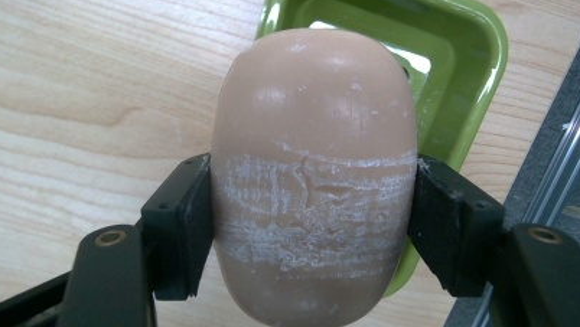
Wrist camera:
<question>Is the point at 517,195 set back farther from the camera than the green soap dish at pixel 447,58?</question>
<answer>yes</answer>
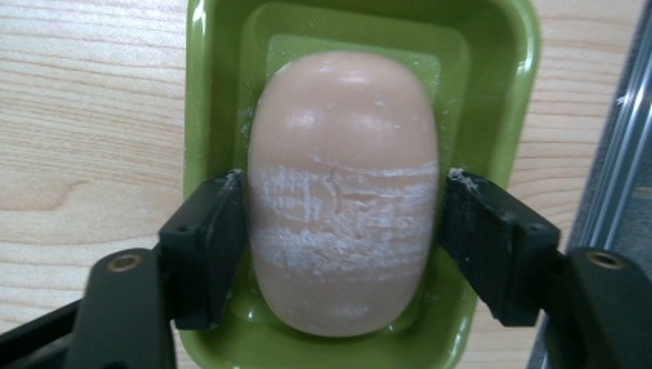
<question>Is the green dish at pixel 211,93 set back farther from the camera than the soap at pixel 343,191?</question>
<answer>yes</answer>
